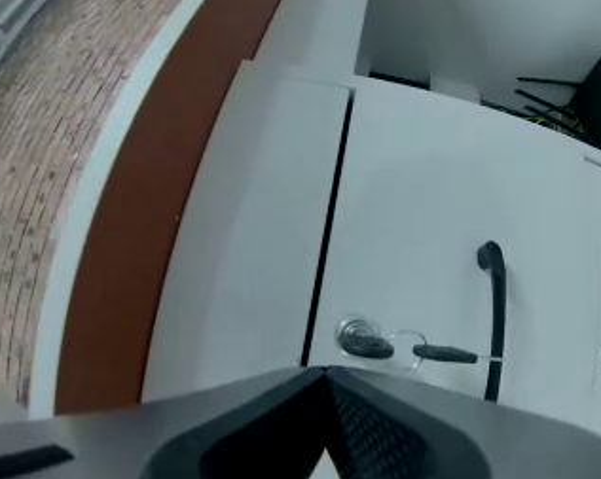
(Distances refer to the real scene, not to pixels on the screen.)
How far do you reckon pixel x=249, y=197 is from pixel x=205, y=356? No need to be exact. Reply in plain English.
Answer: Taking depth into account, pixel x=249, y=197 and pixel x=205, y=356 are 9 cm apart.
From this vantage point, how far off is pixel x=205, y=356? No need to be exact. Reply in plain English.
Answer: Looking through the camera, pixel x=205, y=356 is about 14 cm away.
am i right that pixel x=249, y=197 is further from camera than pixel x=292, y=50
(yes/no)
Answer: No.
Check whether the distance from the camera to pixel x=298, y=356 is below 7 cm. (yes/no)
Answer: No.
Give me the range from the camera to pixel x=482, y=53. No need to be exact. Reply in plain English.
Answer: Relative to the camera, pixel x=482, y=53 sits at a depth of 52 cm.
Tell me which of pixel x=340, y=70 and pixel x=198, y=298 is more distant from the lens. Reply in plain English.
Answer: Of the pair pixel x=340, y=70 and pixel x=198, y=298, the one farther out is pixel x=340, y=70.
